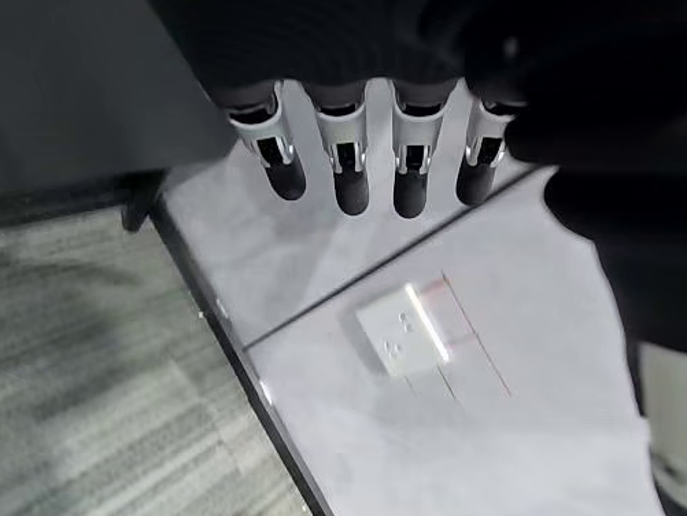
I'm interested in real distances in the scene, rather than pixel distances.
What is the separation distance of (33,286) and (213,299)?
22.8cm

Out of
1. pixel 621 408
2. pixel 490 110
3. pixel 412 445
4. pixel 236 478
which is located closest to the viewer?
pixel 490 110

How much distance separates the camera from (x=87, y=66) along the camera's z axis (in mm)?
357

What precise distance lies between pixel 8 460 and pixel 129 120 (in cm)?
41.6

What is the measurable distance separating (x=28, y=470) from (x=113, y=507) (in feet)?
0.352

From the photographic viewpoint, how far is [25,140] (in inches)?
16.12

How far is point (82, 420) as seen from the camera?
0.580 m

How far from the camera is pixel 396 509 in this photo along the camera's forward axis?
540 millimetres

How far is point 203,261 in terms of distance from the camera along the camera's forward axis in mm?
727

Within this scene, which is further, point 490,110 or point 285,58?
point 490,110

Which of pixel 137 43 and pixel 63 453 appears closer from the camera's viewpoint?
pixel 137 43

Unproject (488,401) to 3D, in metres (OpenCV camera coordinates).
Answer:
(0.140, 0.139, 0.398)

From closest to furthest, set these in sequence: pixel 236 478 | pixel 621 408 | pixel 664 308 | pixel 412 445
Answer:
pixel 664 308 → pixel 621 408 → pixel 412 445 → pixel 236 478

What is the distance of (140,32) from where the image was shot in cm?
34.4

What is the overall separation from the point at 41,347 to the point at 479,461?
0.552 metres

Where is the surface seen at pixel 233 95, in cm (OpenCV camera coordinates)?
(-2.6, -3.8, 10.7)

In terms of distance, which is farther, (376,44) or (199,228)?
(199,228)

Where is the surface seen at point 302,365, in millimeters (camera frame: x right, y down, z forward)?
(-57, 153, 608)

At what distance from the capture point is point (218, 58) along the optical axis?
0.088 meters

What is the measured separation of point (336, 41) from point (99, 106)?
0.403 metres

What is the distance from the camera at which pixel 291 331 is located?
602 mm

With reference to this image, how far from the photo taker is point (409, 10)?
0.212 feet
